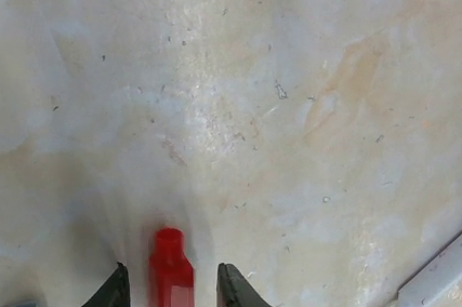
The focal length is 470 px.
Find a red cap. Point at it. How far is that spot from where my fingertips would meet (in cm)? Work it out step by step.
Where the fingertips would meet: at (177, 276), depth ≈ 14.9 cm
Red cap: at (171, 275), depth ≈ 15.0 cm
Ahead = object depth - fingertip depth = 15.0 - 14.9 = 0.1 cm
Right of the fingertips ≈ -0.2 cm
Down from the fingertips ≈ 0.0 cm
Distance = √(ahead² + right² + down²) = √(0.1² + (-0.2)² + 0.0²) = 0.2 cm
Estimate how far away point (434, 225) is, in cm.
19.8
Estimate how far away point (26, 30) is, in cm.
11.4
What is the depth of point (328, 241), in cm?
18.0
